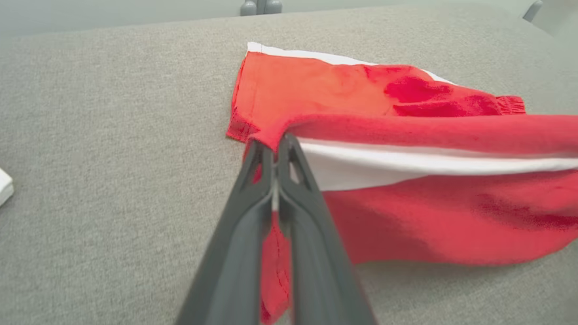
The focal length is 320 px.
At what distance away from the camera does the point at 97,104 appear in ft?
0.916

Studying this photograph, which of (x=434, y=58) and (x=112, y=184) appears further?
(x=434, y=58)

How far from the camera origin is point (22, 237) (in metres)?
0.204

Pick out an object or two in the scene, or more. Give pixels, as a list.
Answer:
- garment (430, 210)

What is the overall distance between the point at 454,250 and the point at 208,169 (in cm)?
18.9

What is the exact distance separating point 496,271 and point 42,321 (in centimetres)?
32.4

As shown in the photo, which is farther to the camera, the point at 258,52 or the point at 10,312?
the point at 258,52

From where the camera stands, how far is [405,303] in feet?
0.801

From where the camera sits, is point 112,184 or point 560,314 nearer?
point 112,184

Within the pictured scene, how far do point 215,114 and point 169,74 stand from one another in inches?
2.97

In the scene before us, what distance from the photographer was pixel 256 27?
41.4cm

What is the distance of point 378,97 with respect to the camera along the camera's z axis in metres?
0.342

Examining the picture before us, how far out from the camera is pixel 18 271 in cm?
19.4

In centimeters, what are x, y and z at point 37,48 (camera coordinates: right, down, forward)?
(-28.2, -12.7, 31.9)

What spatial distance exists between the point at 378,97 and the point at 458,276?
177 mm

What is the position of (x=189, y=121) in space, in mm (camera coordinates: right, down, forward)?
(-92, -37, 286)

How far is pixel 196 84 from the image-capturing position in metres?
0.316

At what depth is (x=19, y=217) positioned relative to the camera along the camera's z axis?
0.692 feet
